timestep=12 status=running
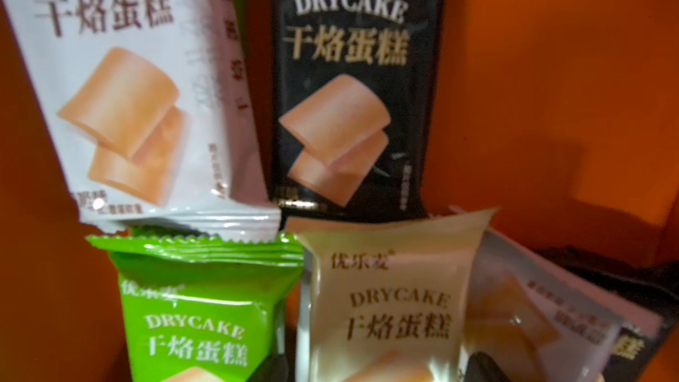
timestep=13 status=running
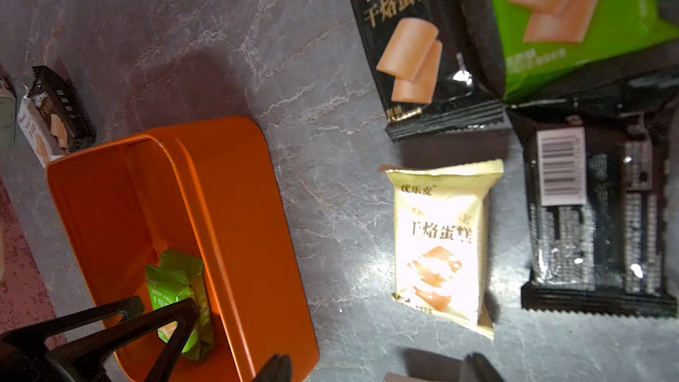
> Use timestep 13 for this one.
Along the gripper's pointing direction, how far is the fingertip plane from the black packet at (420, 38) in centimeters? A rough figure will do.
8 centimeters
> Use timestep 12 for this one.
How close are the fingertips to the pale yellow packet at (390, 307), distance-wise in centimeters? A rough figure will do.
2 centimeters
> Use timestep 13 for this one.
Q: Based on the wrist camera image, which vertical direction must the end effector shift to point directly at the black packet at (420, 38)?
Up
